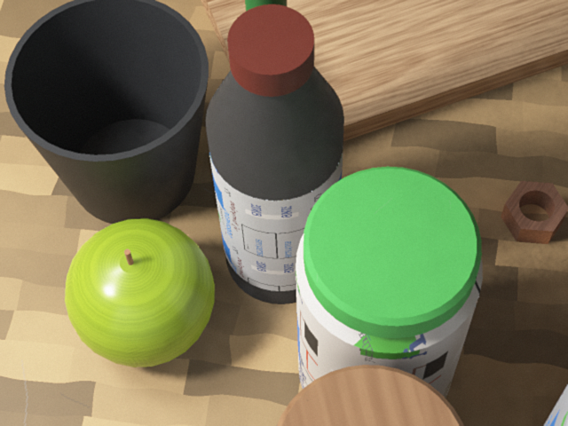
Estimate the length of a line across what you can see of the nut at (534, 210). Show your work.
Physical size ≈ 3.1 cm
Endpoints: (515, 239), (553, 184)
Size in pixels = √((553 − 515)² + (239 − 184)²) = 67 px
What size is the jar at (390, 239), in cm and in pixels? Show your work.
Physical size ≈ 7.1 cm
Endpoints: (382, 365), (396, 166)
Size in pixels = √((396 − 382)² + (365 − 166)²) = 199 px
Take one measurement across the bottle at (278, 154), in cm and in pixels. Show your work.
Physical size ≈ 5.1 cm
Endpoints: (209, 154), (342, 154)
Size in pixels = 342 − 209 = 133 px
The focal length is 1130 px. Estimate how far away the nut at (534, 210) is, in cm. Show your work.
Distance from the camera = focal length × physical size ÷ size in pixels = 1130 × 3.1 ÷ 67 = 52.3 cm
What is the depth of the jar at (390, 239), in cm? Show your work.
Distance from the camera = focal length × physical size ÷ size in pixels = 1130 × 7.1 ÷ 199 = 40.3 cm
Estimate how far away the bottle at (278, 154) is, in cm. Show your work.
Distance from the camera = focal length × physical size ÷ size in pixels = 1130 × 5.1 ÷ 133 = 43.3 cm
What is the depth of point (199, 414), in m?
0.498
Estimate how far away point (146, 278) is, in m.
0.465
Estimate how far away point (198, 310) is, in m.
0.477
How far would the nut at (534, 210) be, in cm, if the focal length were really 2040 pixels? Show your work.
Distance from the camera = focal length × physical size ÷ size in pixels = 2040 × 3.1 ÷ 67 = 94.4 cm
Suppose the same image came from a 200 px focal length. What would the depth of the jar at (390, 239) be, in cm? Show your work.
Distance from the camera = focal length × physical size ÷ size in pixels = 200 × 7.1 ÷ 199 = 7.1 cm
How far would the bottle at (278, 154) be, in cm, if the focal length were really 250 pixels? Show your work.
Distance from the camera = focal length × physical size ÷ size in pixels = 250 × 5.1 ÷ 133 = 9.6 cm
